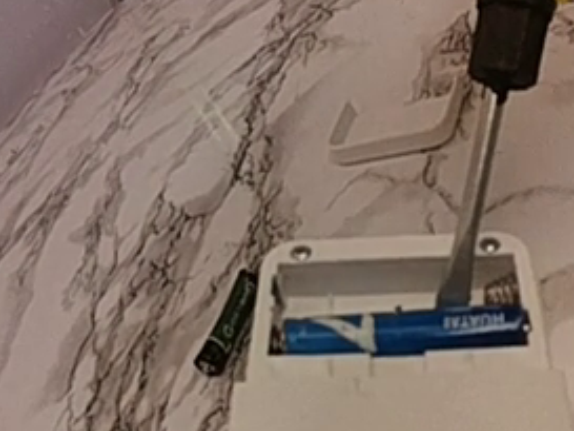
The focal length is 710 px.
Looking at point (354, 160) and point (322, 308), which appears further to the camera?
point (354, 160)

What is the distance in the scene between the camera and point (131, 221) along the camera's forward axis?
0.368 m

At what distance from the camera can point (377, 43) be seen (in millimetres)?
372

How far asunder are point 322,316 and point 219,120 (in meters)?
0.286

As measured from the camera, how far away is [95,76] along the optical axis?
61.1 centimetres

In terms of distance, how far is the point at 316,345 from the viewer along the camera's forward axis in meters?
0.120

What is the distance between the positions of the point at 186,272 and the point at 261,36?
21.7 centimetres

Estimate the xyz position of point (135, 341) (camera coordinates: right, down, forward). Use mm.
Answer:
(-63, 51, 287)

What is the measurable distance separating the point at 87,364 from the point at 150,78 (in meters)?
0.282

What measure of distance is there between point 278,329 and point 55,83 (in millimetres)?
618

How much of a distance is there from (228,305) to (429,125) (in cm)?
10.7

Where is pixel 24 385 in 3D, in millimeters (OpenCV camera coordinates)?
(-124, 76, 311)

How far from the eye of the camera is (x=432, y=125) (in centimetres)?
28.1

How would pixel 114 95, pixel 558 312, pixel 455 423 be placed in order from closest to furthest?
pixel 455 423 → pixel 558 312 → pixel 114 95

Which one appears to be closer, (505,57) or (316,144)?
(505,57)

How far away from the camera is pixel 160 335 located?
281 mm

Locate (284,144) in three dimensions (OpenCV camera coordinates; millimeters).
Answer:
(-1, -34, 339)

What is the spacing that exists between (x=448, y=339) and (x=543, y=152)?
149 millimetres

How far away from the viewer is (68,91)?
0.631 m

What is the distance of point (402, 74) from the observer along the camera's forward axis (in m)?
0.333

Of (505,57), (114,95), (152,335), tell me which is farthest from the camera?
(114,95)

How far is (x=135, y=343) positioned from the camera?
28.6 cm

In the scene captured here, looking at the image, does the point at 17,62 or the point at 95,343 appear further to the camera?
the point at 17,62
